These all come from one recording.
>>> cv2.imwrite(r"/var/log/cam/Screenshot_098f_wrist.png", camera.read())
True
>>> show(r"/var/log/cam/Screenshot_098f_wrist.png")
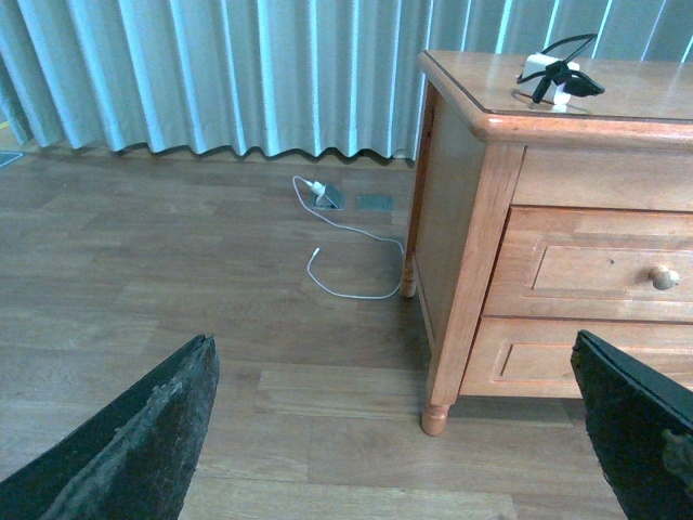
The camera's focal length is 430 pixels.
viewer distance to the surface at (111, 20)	56.9 inches
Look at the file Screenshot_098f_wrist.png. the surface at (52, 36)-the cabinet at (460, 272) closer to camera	The cabinet at (460, 272)
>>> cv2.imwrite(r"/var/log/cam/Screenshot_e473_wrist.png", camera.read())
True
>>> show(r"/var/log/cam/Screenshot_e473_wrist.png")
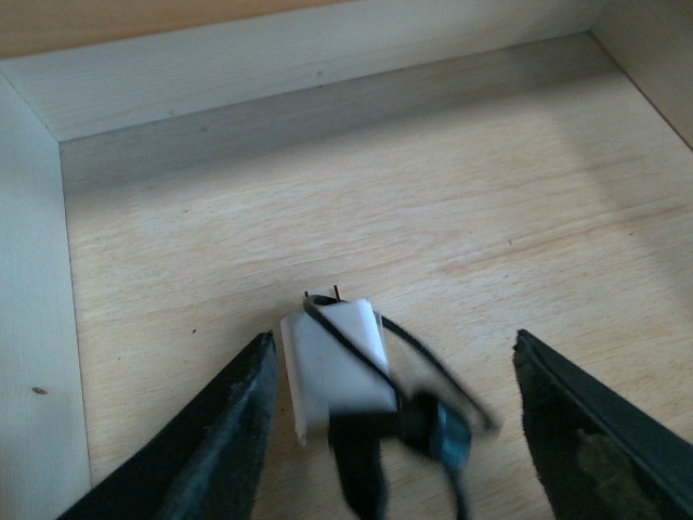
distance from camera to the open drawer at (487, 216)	9.3 inches
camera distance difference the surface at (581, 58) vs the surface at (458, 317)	3.4 inches
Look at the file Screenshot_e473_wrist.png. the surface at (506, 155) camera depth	10.1 inches
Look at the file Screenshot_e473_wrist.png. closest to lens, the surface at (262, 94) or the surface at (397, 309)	The surface at (397, 309)
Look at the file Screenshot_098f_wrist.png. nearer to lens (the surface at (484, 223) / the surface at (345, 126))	The surface at (484, 223)
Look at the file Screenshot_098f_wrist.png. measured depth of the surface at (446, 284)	22.4 inches
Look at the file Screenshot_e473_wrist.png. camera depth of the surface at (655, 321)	8.2 inches
